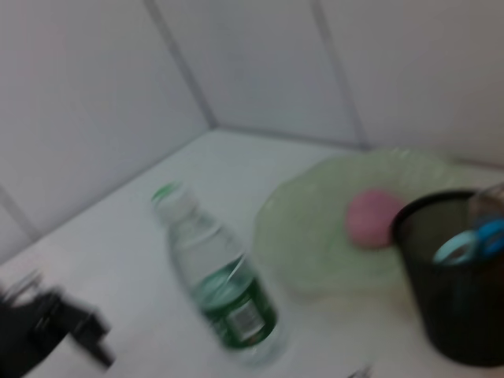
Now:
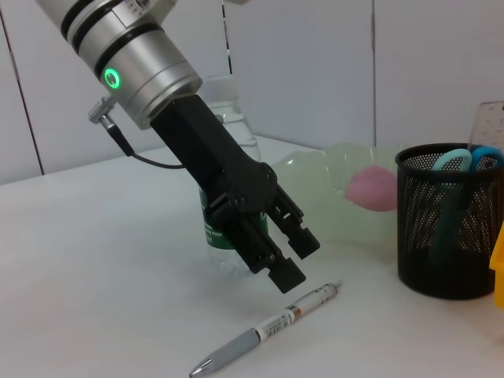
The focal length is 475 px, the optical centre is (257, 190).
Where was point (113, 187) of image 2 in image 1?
[109, 248]
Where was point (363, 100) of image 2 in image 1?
[339, 86]
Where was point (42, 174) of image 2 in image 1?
[34, 241]
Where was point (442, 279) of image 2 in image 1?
[473, 352]
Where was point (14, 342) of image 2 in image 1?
out of view
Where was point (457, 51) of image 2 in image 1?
[429, 28]
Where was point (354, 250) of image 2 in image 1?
[371, 304]
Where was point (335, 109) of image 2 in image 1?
[312, 97]
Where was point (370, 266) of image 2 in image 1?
[392, 327]
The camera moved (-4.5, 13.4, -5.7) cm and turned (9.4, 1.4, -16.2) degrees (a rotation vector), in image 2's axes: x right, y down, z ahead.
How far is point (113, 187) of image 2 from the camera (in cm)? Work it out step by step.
In image 1: (109, 248)
Lens distortion: small
Without the rotation = (109, 248) rotated by (-9.4, -1.4, 16.2) degrees = (70, 282)
Parallax in y = 282 - 187 = 95 px
Pixels from centre = 282 - 190 = 92 px
Depth = (focal length * move down - pixels from centre * move ahead) / parallax = (475 * 13.4 - 92 * (-5.7)) / 95 = (6365 - (-524.4)) / 95 = 6889.4 / 95 = 72.5 cm
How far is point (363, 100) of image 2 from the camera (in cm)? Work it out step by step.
In image 1: (339, 86)
Lens distortion: small
Without the rotation = (339, 86) rotated by (-9.4, -1.4, 16.2) degrees = (340, 189)
Parallax in y = 189 - 100 = 89 px
Pixels from centre = 189 - 190 = -1 px
Depth = (focal length * move down - pixels from centre * move ahead) / parallax = (475 * 13.4 - (-1) * (-5.7)) / 89 = (6365 - 5.7) / 89 = 6359.3 / 89 = 71.5 cm
